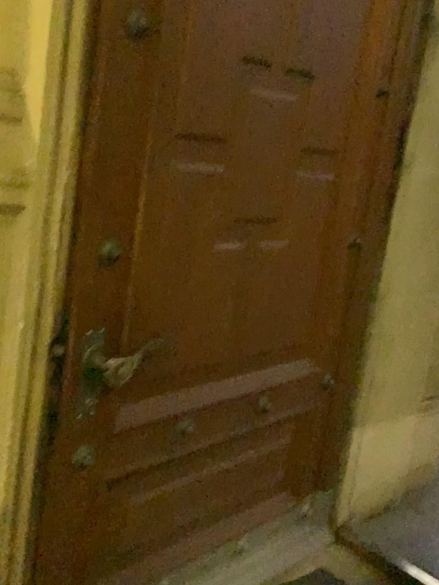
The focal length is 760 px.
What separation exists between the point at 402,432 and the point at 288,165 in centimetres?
150

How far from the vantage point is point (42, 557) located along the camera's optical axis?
1.92 metres

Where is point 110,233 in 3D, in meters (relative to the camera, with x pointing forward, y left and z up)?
(1.79, 0.26, 0.14)

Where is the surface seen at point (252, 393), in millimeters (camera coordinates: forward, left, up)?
(2414, -106, -320)

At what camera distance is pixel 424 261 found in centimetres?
295

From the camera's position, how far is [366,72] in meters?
2.41

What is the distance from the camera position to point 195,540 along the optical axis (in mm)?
2382

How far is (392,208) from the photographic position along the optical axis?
2742 mm

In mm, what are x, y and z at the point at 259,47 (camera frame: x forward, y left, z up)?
(1997, -108, 655)

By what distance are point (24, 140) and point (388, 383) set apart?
1.68 metres

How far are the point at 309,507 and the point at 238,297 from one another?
1060mm

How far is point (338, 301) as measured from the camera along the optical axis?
8.72ft

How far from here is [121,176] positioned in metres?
1.76

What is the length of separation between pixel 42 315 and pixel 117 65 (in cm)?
60

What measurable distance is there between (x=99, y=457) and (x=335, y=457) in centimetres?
122

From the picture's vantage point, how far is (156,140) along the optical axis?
1812mm

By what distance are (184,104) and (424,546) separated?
2061 mm

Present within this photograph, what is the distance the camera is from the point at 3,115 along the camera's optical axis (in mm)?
2253
